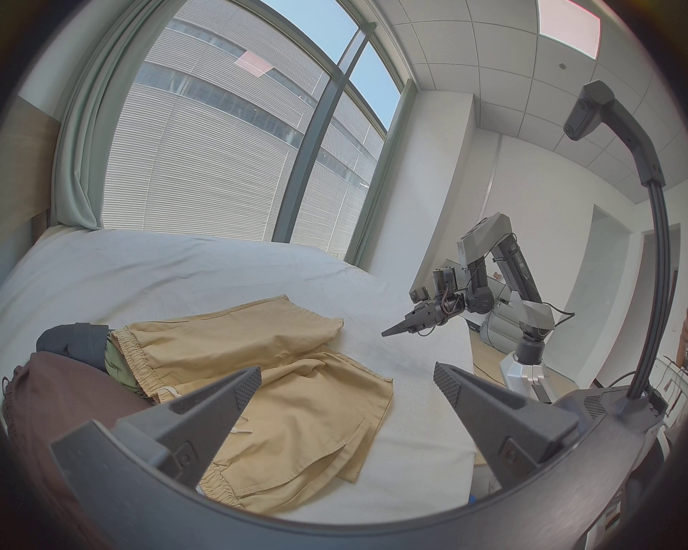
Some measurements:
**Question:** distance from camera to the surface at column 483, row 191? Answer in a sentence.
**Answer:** From the viewpoint of this photo, the surface at column 483, row 191 is 208.9 cm away.

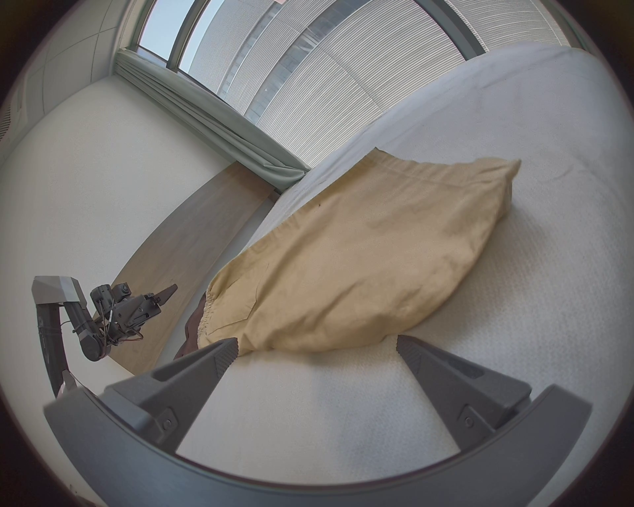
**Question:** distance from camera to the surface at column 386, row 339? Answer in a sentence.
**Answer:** From the viewpoint of this photo, the surface at column 386, row 339 is 8.9 cm away.

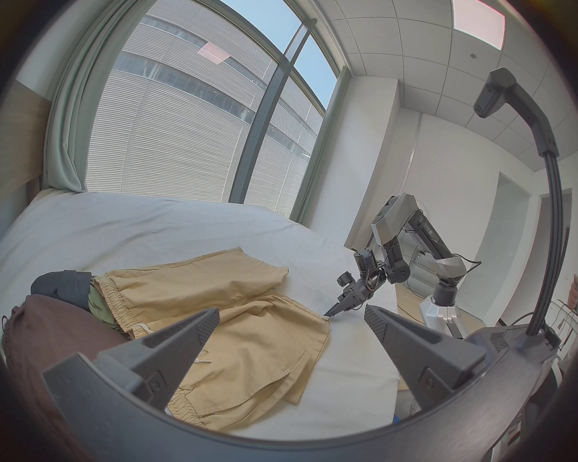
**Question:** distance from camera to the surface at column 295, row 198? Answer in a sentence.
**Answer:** From the viewpoint of this photo, the surface at column 295, row 198 is 230.9 cm away.

